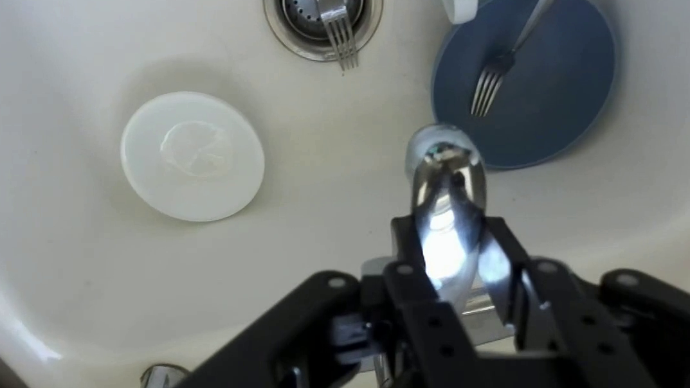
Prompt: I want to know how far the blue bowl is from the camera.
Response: 44.6 centimeters

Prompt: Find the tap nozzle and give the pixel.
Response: 442,200

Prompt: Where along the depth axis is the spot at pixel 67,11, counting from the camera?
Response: 42.6 centimeters

